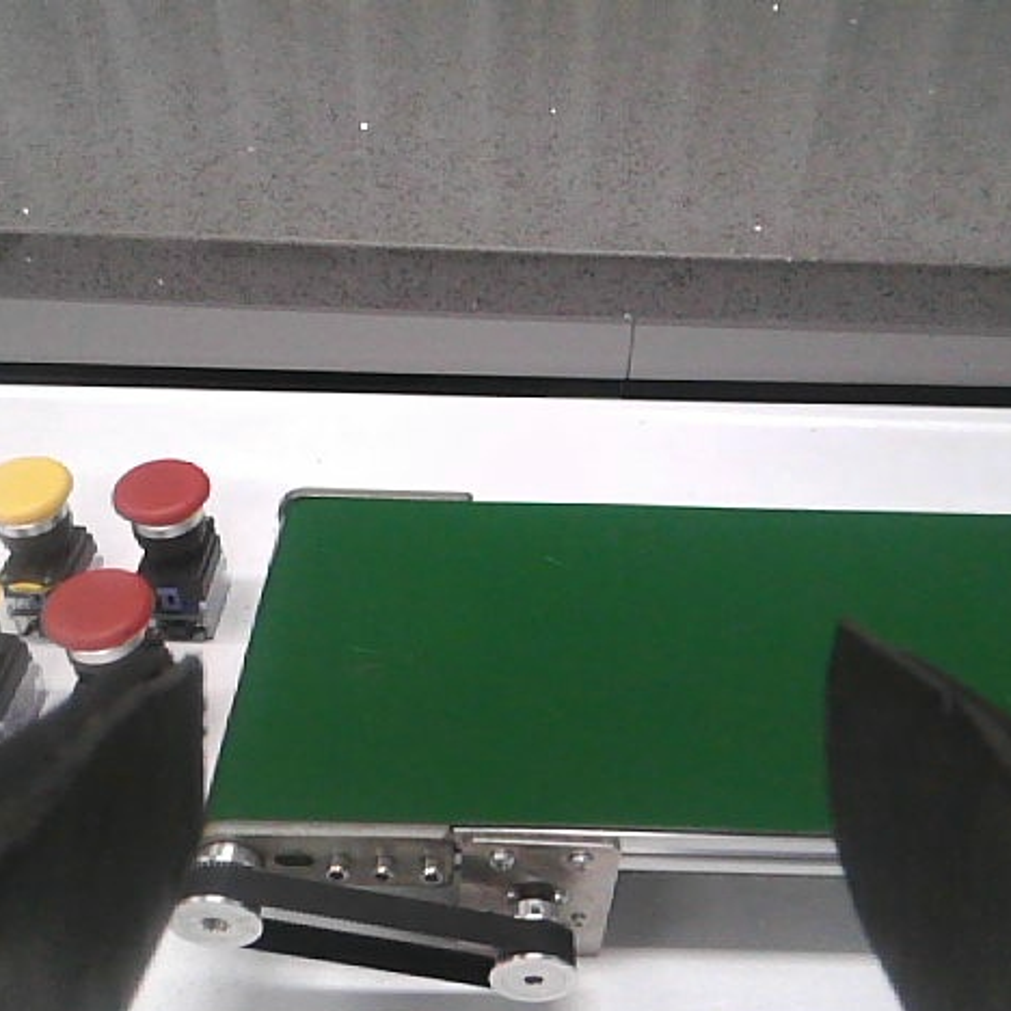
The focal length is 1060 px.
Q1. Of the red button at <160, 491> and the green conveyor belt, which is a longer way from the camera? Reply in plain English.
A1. Of the red button at <160, 491> and the green conveyor belt, the one sitting further away is the red button.

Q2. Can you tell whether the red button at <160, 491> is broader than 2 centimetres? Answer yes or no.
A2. yes

